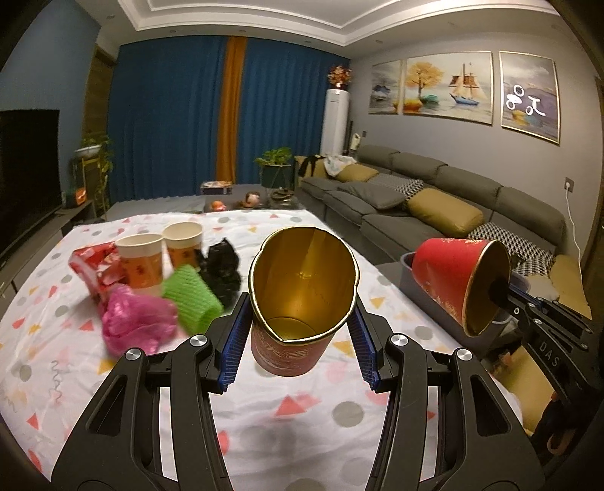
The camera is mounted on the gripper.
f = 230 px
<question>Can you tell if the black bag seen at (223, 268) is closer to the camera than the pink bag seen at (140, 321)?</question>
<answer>no</answer>
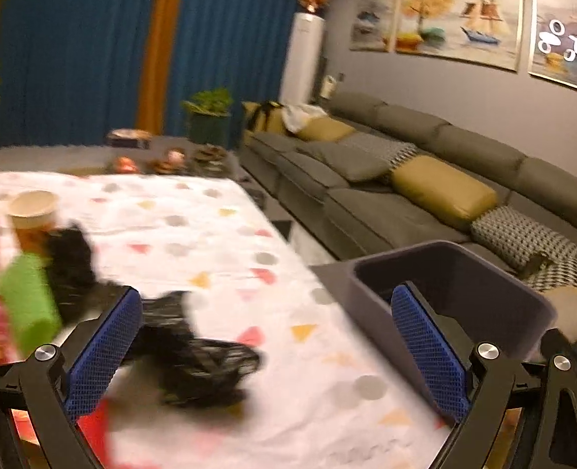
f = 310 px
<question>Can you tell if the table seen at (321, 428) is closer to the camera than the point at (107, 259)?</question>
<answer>yes</answer>
